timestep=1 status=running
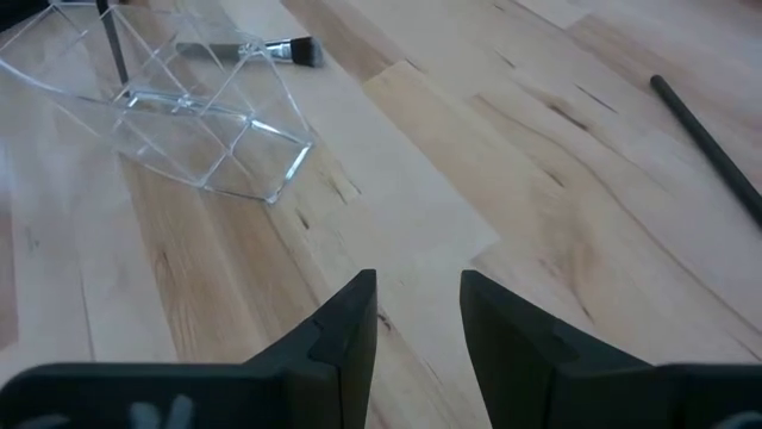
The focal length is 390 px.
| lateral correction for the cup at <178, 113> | left |
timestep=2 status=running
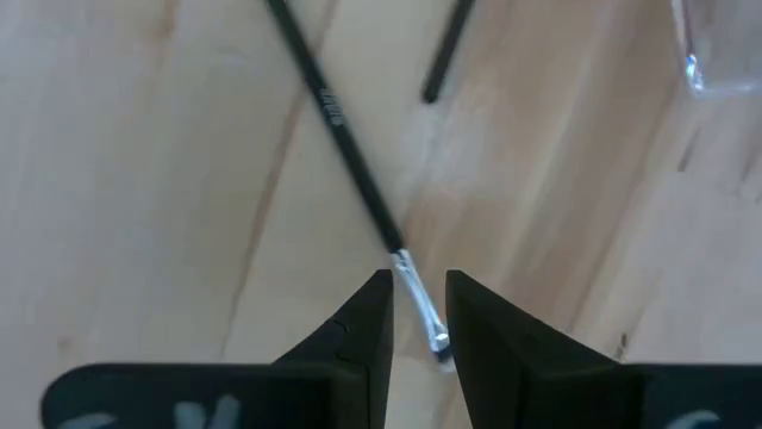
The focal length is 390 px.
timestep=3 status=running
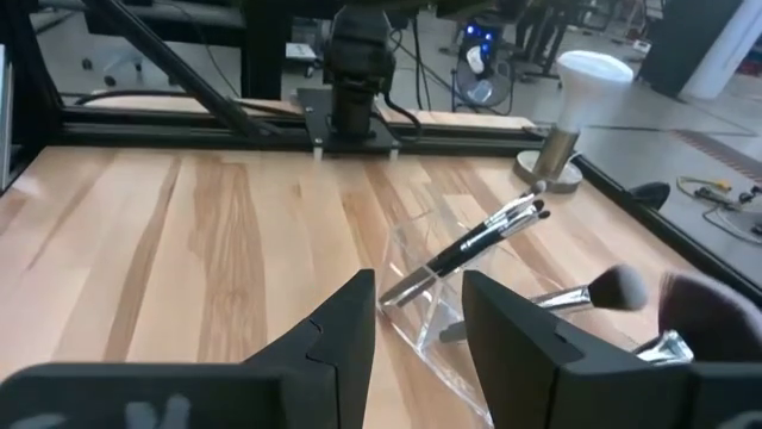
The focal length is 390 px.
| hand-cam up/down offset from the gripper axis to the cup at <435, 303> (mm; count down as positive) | 119 |
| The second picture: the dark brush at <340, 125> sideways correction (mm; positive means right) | -24 |
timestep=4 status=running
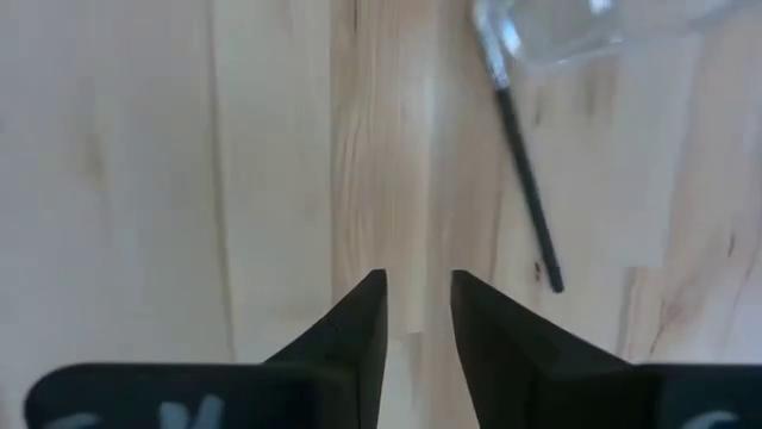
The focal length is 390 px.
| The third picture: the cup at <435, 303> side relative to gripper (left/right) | right |
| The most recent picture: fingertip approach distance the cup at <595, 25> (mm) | 91 |
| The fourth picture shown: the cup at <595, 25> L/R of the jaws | right |
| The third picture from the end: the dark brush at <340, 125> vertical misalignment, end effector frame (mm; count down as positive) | -39 |
